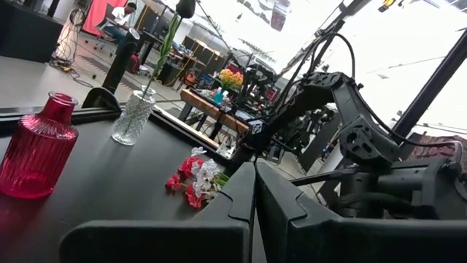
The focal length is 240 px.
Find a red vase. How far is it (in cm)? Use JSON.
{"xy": [44, 137], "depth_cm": 26.9}
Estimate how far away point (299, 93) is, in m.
0.580
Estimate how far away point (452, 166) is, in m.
0.259
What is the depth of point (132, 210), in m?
0.361
